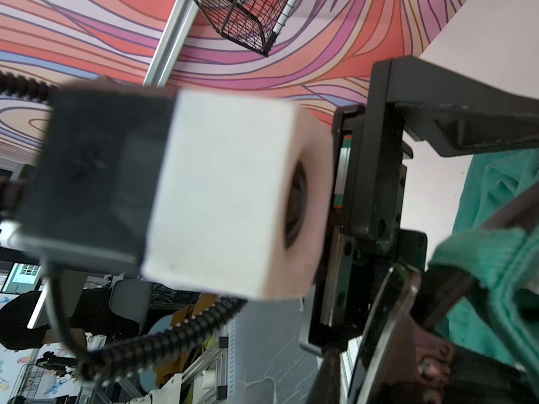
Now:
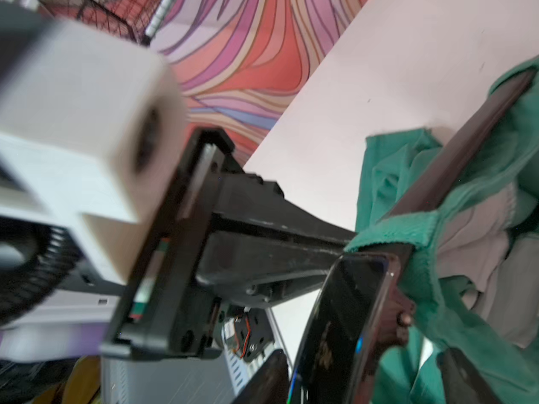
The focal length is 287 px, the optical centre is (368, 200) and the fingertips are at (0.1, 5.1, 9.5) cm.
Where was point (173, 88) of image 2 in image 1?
[312, 130]
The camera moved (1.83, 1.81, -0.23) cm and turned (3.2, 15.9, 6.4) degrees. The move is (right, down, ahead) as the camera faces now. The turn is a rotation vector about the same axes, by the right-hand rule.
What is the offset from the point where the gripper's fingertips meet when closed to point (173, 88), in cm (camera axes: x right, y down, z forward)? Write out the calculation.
Same point in image 1: (312, 130)
Lens distortion: small
With the camera's turn undone = (312, 130) rotated by (-3.2, -15.9, -6.4) degrees = (216, 152)
Disparity in y = 152 - 88 = 64 px
Pixels from centre = 152 - 200 = -48 px
Depth = (focal length * move down - pixels from centre * move ahead) / disparity = (287 * 1.81 - (-48) * (-0.23)) / 64 = (519.47 - 11.04) / 64 = 508.43 / 64 = 7.9 cm
Right of the camera: about -5.4 cm
Down from the camera: about -2.9 cm
Offset = (right, down, depth) - fingertips = (-5.4, -2.9, 7.9) - (0.1, 5.1, 9.5) = (-5.5, -8.0, -1.6) cm
Would closing now pinch that exact spot? no
